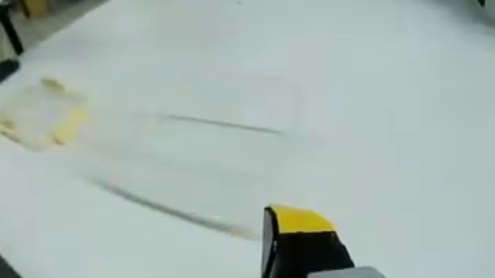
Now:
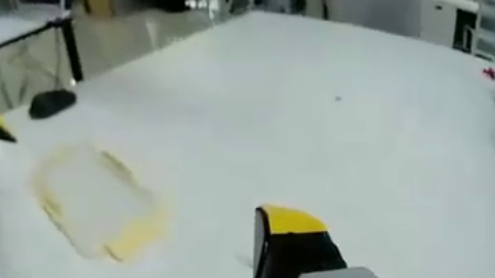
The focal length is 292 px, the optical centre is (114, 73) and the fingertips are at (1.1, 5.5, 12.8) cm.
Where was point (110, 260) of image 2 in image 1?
[55, 146]
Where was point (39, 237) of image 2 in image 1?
out of view
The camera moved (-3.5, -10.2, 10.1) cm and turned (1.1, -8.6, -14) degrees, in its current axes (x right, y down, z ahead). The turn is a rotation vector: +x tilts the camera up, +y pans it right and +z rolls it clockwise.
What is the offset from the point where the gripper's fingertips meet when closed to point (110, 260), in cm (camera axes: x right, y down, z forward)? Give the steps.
Same point in image 1: (55, 146)
Lens distortion: too large to triangulate
Depth ≈ 24.3 cm
Right of the camera ≈ -0.3 cm
Down from the camera ≈ 18.3 cm
From the fingertips = (right, down, depth) - fingertips = (-0.3, 18.3, 24.3) - (1.1, 5.5, 12.8) = (-1.4, 12.8, 11.5) cm
Would the fingertips close on that exact spot? no
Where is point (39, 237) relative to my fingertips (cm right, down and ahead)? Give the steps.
Same point in image 1: out of view, so can't triangulate
Depth ≈ 27.9 cm
Right of the camera ≈ -8.3 cm
Down from the camera ≈ 18.2 cm
From the fingertips = (right, down, depth) - fingertips = (-8.3, 18.2, 27.9) - (1.1, 5.5, 12.8) = (-9.4, 12.7, 15.1) cm
Would the fingertips close on that exact spot? no
